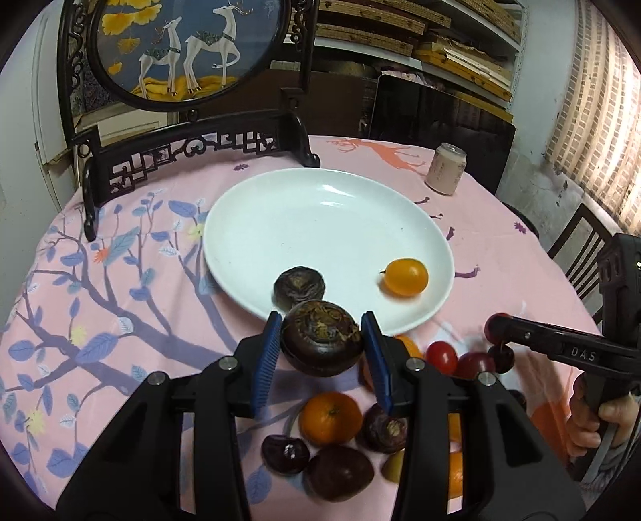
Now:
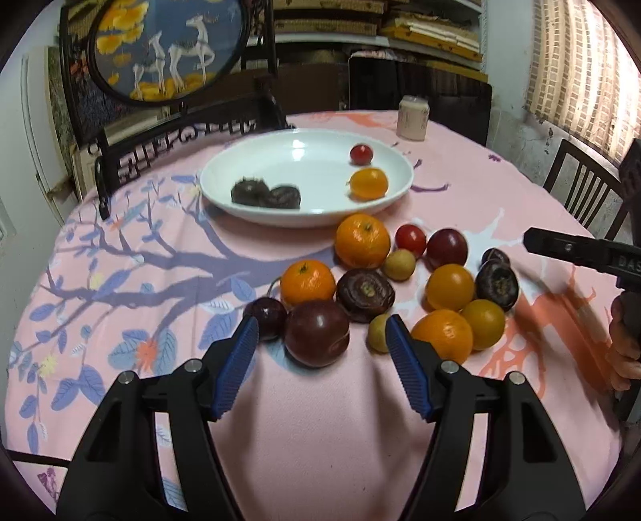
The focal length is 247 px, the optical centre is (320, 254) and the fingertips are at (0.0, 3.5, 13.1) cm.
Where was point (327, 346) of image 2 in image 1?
[350, 491]
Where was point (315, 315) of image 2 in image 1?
[342, 469]
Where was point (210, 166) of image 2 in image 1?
[217, 207]
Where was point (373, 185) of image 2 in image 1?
[412, 282]
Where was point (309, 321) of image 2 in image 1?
[336, 472]
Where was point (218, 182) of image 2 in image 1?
[224, 236]
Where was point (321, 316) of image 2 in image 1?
[348, 470]
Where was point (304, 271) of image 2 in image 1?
[333, 414]
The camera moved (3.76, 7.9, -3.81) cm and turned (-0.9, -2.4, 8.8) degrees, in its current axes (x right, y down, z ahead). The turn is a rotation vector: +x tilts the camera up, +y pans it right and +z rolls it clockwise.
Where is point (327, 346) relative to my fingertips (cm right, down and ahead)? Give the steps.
Match in image 1: (350, 491)
Lens distortion: too large to triangulate
Depth ≈ 12.6 cm
Right of the camera ≈ 0.4 cm
Down from the camera ≈ 4.9 cm
Offset = (right, down, depth) - fingertips = (0.4, 4.9, 12.6) - (0.0, 3.5, 13.1) = (0.4, 1.4, -0.5) cm
Between the fingers? maybe
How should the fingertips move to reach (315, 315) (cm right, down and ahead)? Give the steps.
Match in image 1: (342, 469)
Lens distortion: too large to triangulate
Depth ≈ 13.0 cm
Right of the camera = (x - centre x) · depth / focal length = (315 - 320) · 13.0 / 247 = -0.3 cm
Down from the camera = (y - centre y) · depth / focal length = (315 - 254) · 13.0 / 247 = 3.2 cm
Offset = (right, down, depth) - fingertips = (-0.3, 3.2, 13.0) - (0.0, 3.5, 13.1) = (-0.3, -0.3, -0.1) cm
Between the fingers? yes
